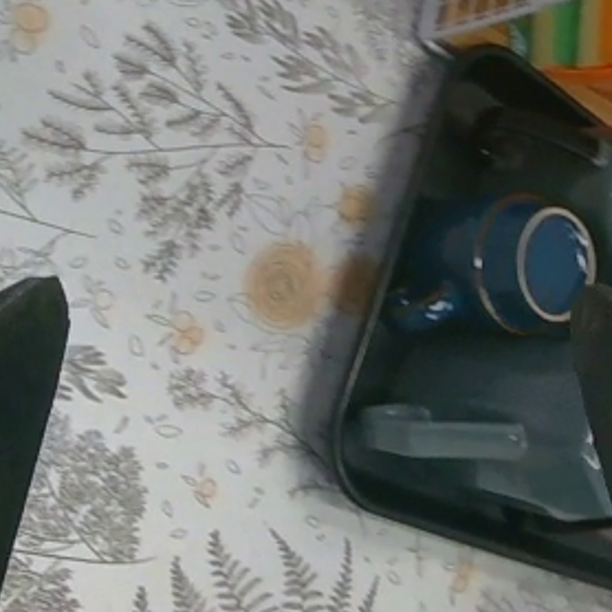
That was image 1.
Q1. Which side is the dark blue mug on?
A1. right

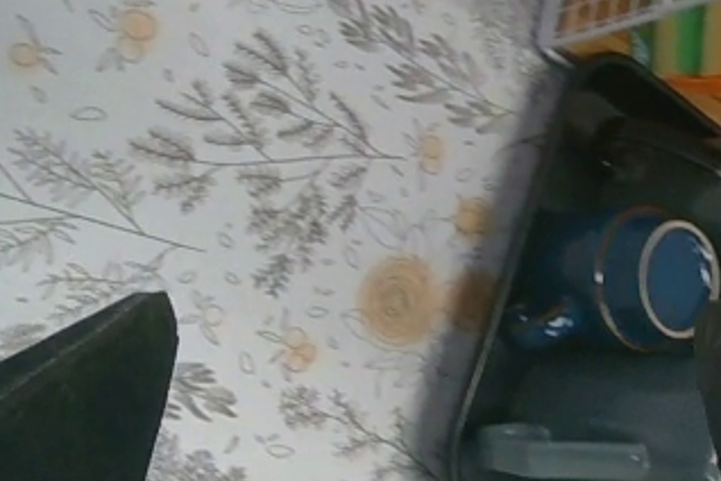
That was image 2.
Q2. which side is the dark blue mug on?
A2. right

